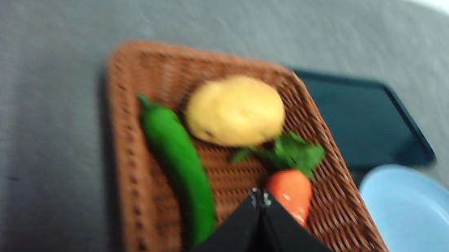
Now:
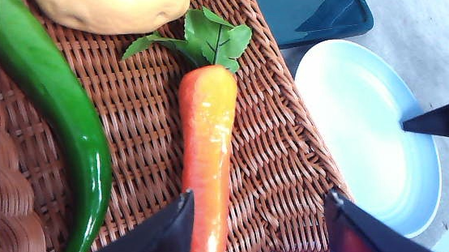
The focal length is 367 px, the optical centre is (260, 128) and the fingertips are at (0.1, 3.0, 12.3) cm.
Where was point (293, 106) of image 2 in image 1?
[356, 207]
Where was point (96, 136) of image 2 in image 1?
[209, 208]
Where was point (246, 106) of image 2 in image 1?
[317, 206]
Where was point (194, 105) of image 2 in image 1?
[278, 196]
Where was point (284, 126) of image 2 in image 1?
[348, 224]
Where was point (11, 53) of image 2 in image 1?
[168, 149]
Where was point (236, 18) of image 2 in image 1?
[313, 140]
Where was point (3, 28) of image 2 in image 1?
[166, 134]
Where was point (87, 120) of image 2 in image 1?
[205, 195]
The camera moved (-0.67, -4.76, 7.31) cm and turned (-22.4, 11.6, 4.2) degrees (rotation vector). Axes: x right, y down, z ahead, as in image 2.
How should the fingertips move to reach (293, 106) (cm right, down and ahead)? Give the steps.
Match in image 1: (356, 207)
Lens distortion: small
Without the rotation = (356, 207) rotated by (22.4, -11.6, -4.2) degrees = (279, 57)
Parallax in y = 57 - 106 = -49 px
Pixels from centre = 57 - 128 = -71 px
Depth = (focal length × move down - pixels from centre × move ahead) / parallax = (367 × (-4.76) - (-71) × 7.31) / (-49) = (-1746.92 - (-519.01)) / (-49) = -1227.91 / (-49) = 25.1 cm
Right of the camera = (x - centre x) × depth / focal length = (293 - 260) × 25.1 / 367 = 2.3 cm
Down from the camera = (y - centre y) × depth / focal length = (106 - 128) × 25.1 / 367 = -1.5 cm
Offset = (right, down, depth) - fingertips = (2.3, -1.5, 25.1) - (0.1, 3.0, 12.3) = (2.2, -4.5, 12.8) cm
Would closing now pinch that exact spot? no
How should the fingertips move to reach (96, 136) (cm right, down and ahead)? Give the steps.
Match in image 1: (209, 208)
Lens distortion: small
Without the rotation = (209, 208) rotated by (22.4, -11.6, -4.2) degrees = (131, 69)
Parallax in y = 69 - 136 = -67 px
Pixels from centre = 69 - 128 = -59 px
Depth = (focal length × move down - pixels from centre × move ahead) / parallax = (367 × (-4.76) - (-59) × 7.31) / (-67) = (-1746.92 - (-431.29)) / (-67) = -1315.63 / (-67) = 19.6 cm
Right of the camera = (x - centre x) × depth / focal length = (96 - 260) × 19.6 / 367 = -8.8 cm
Down from the camera = (y - centre y) × depth / focal length = (136 - 128) × 19.6 / 367 = 0.4 cm
Offset = (right, down, depth) - fingertips = (-8.8, 0.4, 19.6) - (0.1, 3.0, 12.3) = (-8.9, -2.6, 7.3) cm
Would closing now pinch that exact spot? no
